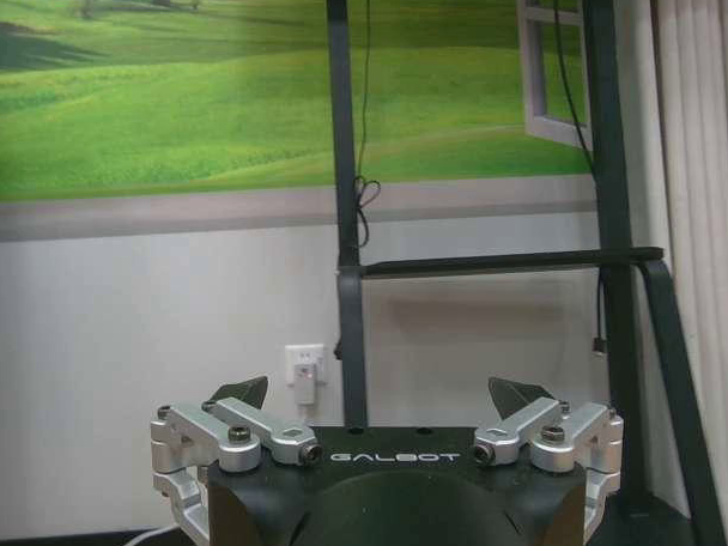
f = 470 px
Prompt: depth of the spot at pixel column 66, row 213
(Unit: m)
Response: 0.985 m

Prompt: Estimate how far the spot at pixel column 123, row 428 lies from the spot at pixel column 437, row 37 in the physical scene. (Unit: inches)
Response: 43.0 in

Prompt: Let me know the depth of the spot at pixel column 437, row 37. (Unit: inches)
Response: 41.2 in

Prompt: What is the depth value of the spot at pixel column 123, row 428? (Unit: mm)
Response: 977 mm

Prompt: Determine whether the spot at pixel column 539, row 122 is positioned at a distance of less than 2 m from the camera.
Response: yes

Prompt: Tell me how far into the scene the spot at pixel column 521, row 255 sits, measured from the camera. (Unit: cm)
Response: 73.3 cm

